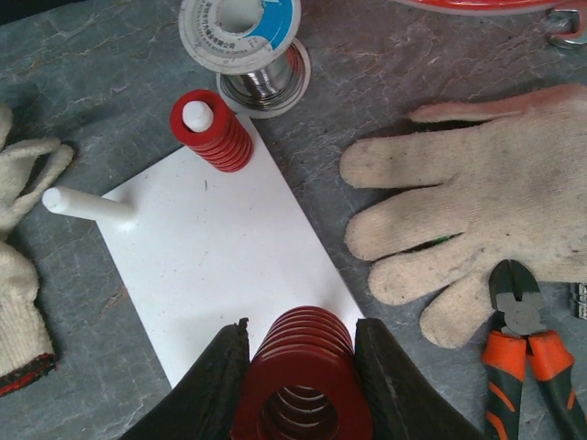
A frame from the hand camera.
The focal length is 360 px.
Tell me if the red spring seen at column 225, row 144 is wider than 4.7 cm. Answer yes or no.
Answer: no
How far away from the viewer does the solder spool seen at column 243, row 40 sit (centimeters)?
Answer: 18.0 cm
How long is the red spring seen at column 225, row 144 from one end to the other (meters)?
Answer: 0.053 m
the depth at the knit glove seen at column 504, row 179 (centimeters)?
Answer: 18.4 cm
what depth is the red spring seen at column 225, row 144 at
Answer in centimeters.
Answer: 18.0 cm
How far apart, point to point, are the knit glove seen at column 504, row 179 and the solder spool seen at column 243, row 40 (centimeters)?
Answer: 15.3 cm
